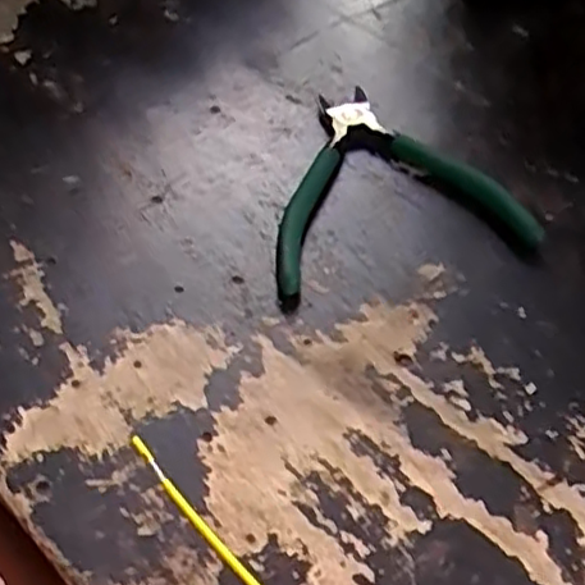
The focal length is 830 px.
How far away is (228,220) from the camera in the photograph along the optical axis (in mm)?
429

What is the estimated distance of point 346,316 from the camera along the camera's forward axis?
0.391m

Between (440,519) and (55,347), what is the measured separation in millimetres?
188

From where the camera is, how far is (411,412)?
0.354 metres

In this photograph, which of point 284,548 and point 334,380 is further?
point 334,380

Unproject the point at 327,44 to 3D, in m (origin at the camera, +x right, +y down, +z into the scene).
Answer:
(0.021, -0.154, 0.524)

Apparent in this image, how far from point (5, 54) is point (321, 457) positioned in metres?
0.352

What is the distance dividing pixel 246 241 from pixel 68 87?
175 millimetres

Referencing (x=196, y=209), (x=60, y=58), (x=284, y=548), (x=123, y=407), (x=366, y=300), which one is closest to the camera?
(x=284, y=548)

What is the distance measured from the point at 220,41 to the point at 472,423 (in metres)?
0.299

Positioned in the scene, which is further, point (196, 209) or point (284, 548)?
point (196, 209)

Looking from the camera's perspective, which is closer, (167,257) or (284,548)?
(284,548)

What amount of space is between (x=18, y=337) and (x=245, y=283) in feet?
0.358

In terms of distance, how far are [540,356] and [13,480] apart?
9.15 inches

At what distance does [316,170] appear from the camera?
17.56 inches

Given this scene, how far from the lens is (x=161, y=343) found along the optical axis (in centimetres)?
38.2

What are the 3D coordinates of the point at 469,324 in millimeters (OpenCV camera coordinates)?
(81, 15, 383)

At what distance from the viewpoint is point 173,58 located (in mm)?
516

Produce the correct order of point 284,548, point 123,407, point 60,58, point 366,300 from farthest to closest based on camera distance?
point 60,58, point 366,300, point 123,407, point 284,548

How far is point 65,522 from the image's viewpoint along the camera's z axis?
321 millimetres

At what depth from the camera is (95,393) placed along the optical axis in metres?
0.364

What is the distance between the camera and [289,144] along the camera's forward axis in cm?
47.2

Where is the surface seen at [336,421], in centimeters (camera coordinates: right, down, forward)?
(1.8, 5.5, 35.2)
